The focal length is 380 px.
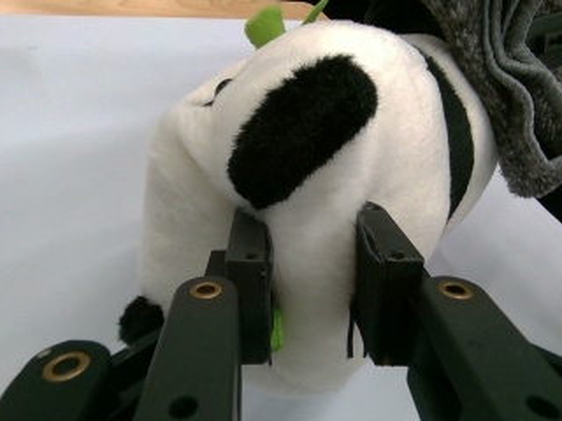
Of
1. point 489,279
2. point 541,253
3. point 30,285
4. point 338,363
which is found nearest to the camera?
point 338,363

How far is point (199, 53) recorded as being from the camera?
34.0cm

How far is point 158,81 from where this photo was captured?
292mm

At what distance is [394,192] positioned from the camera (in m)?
0.105

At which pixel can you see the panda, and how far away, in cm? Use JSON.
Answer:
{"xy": [192, 176], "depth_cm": 10.3}

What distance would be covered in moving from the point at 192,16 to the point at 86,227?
29.9cm

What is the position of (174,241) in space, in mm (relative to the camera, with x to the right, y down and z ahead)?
(-35, 10, 123)

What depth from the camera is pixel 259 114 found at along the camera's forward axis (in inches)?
3.85

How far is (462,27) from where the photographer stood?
0.551 feet

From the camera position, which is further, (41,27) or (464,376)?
(41,27)

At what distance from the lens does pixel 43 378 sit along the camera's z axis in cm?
5.3

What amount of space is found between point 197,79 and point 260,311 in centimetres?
27.7

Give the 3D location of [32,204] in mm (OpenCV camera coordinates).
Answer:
(-128, -3, 191)

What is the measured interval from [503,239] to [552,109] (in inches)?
10.44

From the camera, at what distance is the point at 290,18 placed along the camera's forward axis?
1.647 ft

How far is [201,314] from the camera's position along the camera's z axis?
0.211 feet

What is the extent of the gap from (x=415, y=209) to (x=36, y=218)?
0.179 m

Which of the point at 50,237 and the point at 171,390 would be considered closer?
the point at 171,390
